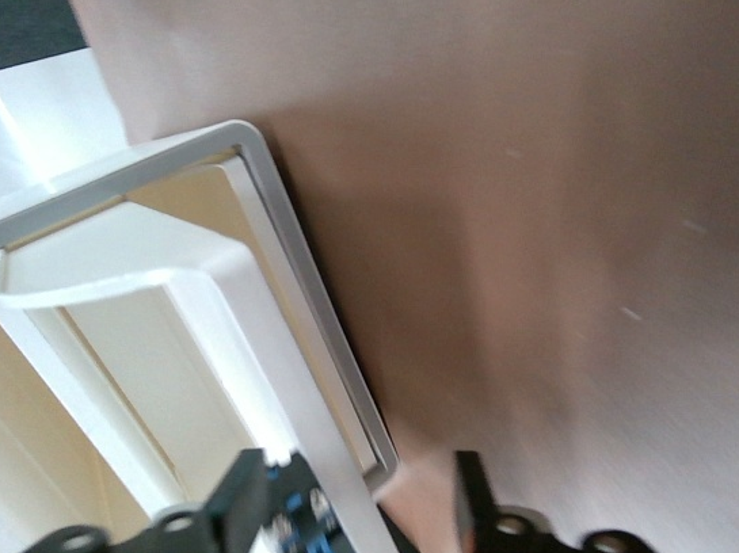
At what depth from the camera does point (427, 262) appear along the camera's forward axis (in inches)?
9.10

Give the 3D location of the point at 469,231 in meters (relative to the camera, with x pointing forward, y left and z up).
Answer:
(0.195, -0.037, 0.017)

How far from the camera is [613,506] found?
197mm

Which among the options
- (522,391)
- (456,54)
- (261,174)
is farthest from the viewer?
(261,174)

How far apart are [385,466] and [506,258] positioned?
26.7 centimetres

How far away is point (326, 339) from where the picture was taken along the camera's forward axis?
0.351 meters

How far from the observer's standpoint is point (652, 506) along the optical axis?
17.8 cm

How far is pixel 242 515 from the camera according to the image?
0.134 meters

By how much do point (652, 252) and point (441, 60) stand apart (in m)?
0.087

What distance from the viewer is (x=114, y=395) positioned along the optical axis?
29.9 cm

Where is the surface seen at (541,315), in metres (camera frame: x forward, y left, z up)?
(0.183, -0.061, -0.014)

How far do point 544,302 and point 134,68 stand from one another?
0.483 metres

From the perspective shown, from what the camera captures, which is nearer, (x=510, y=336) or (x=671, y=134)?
(x=671, y=134)

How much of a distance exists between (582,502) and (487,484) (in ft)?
0.355

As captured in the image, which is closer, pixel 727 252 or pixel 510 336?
pixel 727 252

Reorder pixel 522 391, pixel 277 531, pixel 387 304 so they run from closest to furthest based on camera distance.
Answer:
pixel 277 531 < pixel 522 391 < pixel 387 304

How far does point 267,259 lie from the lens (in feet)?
1.071

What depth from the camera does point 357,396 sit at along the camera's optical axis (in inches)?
14.63

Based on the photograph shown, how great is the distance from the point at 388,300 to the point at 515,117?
0.482 ft

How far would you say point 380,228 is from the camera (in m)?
0.254

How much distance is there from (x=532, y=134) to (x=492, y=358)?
105mm

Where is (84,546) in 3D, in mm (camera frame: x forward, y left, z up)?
(104, 57, -54)

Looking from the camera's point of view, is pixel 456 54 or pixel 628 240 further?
pixel 456 54
